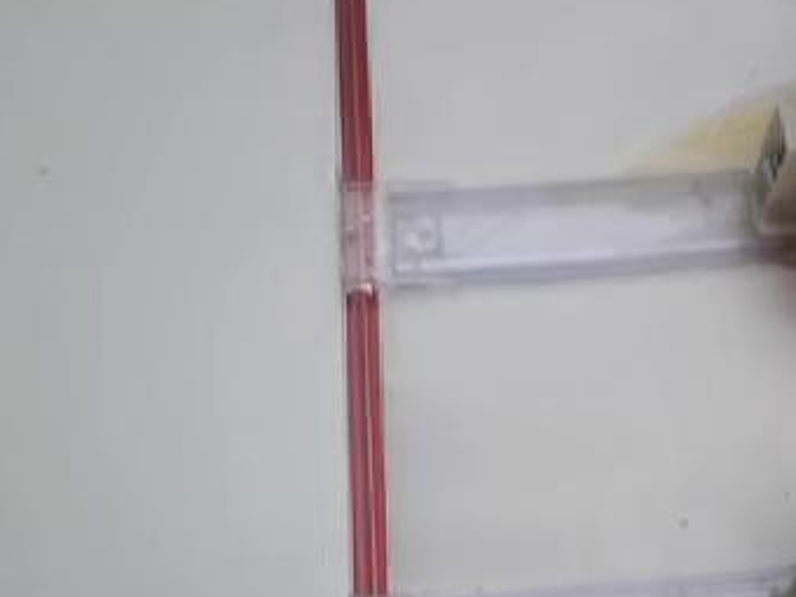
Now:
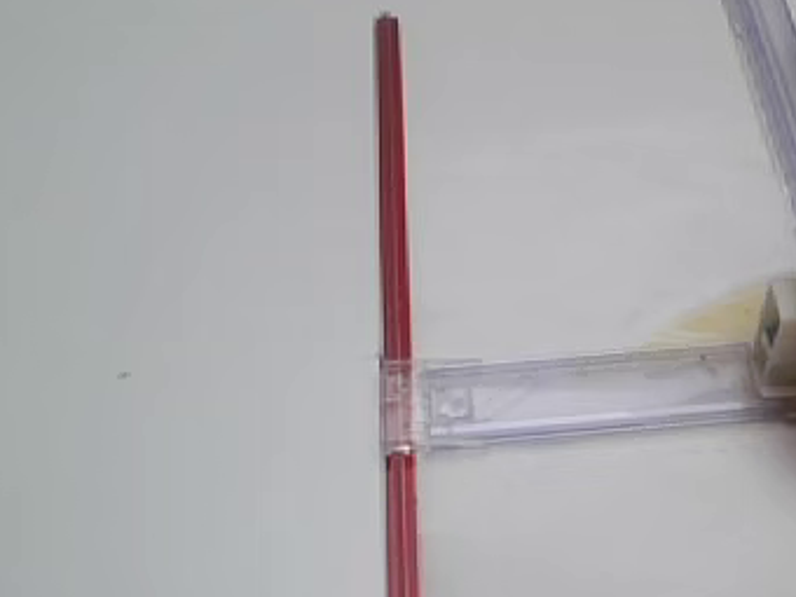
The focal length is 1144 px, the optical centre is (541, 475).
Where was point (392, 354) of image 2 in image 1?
[351, 174]
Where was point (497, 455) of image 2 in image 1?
[468, 296]
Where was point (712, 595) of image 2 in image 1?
[697, 457]
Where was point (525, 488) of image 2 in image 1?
[498, 334]
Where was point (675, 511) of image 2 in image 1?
[660, 363]
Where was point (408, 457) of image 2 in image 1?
[371, 297]
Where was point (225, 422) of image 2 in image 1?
[167, 252]
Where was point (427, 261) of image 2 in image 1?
[390, 63]
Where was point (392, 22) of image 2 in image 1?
out of view
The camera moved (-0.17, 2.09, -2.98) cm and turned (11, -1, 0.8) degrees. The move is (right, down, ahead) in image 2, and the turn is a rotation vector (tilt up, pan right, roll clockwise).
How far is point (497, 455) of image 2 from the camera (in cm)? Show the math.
Match in image 1: (468, 296)
Lens distortion: small
With the camera's turn undone = (468, 296) rotated by (-11, 1, -0.8) degrees = (488, 518)
Shift in y = 518 − 455 = 63 px
Pixels from centre = 518 − 475 = 43 px
Depth = (focal length × move down − pixels from centre × move ahead) ÷ shift = (1144 × 2.09 − 43 × (-2.98)) ÷ 63 = (2390.96 − (-128.14)) ÷ 63 = 2519.1 ÷ 63 = 40.0 cm
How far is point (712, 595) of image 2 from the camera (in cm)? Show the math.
Match in image 1: (697, 457)
Lens distortion: small
With the camera's turn undone = (697, 457) rotated by (-11, 1, -0.8) degrees = (721, 677)
Shift in y = 677 − 595 = 82 px
Pixels from centre = 677 − 475 = 202 px
Depth = (focal length × move down − pixels from centre × move ahead) ÷ shift = (1144 × 2.09 − 202 × (-2.98)) ÷ 82 = (2390.96 − (-601.96)) ÷ 82 = 2992.92 ÷ 82 = 36.5 cm
